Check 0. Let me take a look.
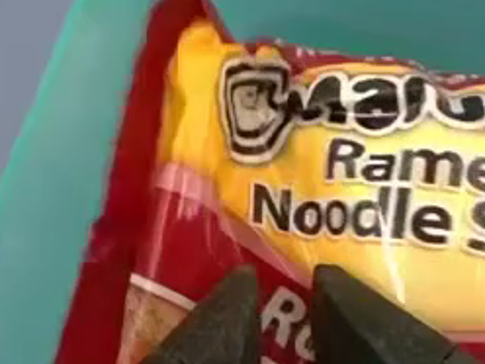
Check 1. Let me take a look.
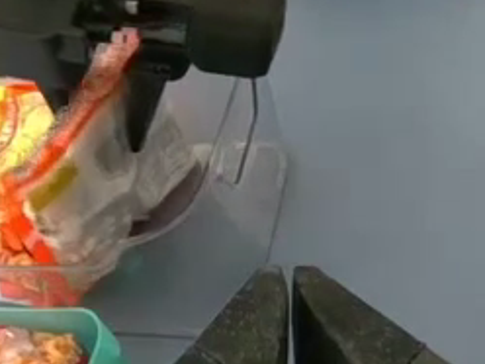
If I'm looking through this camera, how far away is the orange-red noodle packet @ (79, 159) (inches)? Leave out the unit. 12.3
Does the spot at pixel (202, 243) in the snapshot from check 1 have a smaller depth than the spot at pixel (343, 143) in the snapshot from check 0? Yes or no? No
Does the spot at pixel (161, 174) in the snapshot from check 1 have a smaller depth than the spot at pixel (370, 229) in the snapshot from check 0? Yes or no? No
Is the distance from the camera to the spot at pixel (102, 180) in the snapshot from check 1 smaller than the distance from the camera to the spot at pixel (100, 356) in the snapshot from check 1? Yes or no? No
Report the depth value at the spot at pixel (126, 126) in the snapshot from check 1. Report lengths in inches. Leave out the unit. 13.0
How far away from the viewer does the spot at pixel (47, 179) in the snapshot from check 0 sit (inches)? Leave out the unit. 6.2
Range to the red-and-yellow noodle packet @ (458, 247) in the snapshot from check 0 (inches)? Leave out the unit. 3.9
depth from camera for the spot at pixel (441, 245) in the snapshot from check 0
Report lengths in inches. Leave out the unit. 3.9
